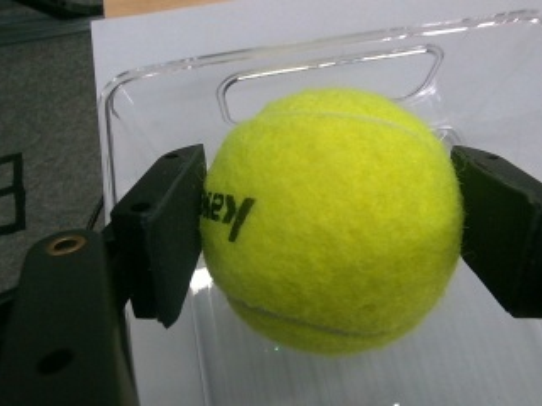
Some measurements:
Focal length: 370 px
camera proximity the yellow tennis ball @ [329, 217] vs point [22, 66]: The yellow tennis ball @ [329, 217]
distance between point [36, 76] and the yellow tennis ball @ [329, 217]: 1245 mm
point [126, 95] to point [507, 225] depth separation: 44 mm
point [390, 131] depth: 84 mm
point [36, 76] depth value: 1073 mm
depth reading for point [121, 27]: 228 mm
